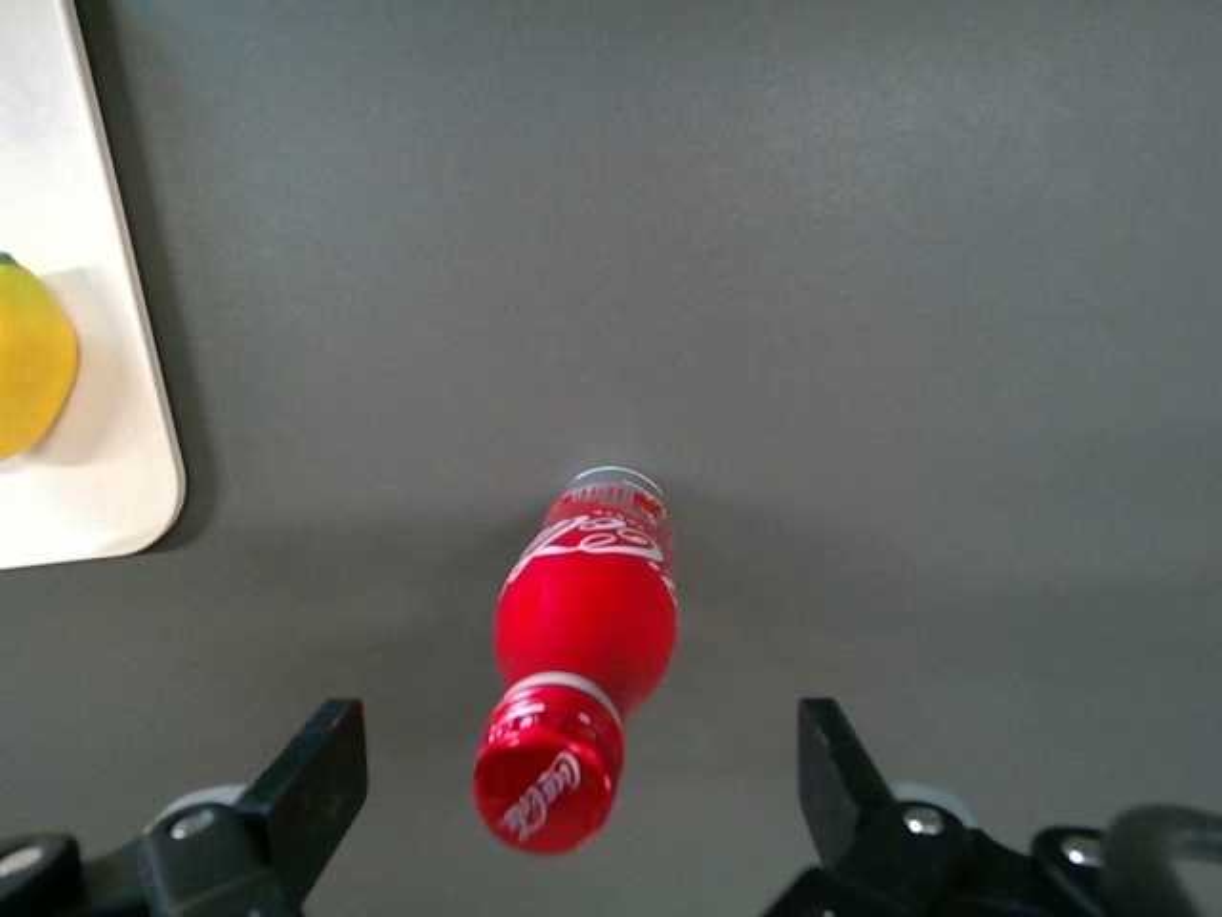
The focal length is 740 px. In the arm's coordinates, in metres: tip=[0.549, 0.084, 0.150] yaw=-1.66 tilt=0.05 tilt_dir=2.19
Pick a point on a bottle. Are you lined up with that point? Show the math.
Bottle: at (583, 612)
Going straight down, the gripper lands at: (573, 712)
Gap right in the image ≈ 0.001 m
Gap up in the image ≈ 0.017 m
Image right, in the arm's axes = (cos(yaw), sin(yaw)) = (cos(-1.66), sin(-1.66)) = (-0.089, -0.996)
Image up, in the arm's axes = (-sin(yaw), cos(yaw)) = (0.996, -0.089)
Move = gap right · image right + gap up · image up = 0.001 · (-0.089, -0.996) + 0.017 · (0.996, -0.089) = (0.017, -0.003) m
Target = tip + move = (0.549, 0.084) + (0.017, -0.003) = (0.566, 0.081) m
Distance to move = √(0.017² + (-0.003)²) = 0.017 m
Lined up (within 0.02 m)? 0.017 < 0.02, so yes
